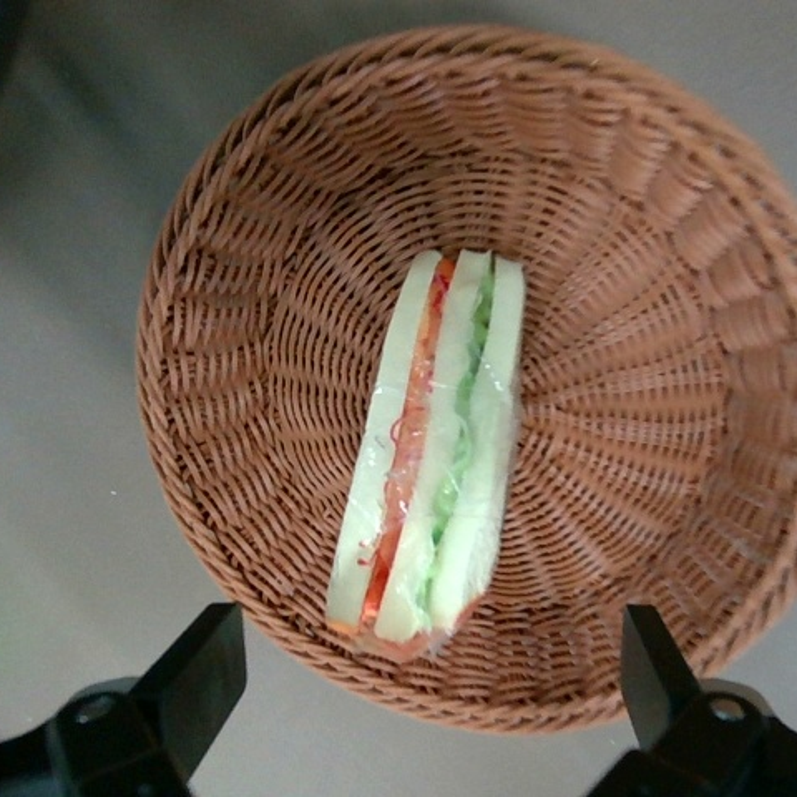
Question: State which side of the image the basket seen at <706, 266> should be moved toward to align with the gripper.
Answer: Left

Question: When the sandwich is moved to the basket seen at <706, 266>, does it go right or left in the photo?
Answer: Right

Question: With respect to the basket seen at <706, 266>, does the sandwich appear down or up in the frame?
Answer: Down

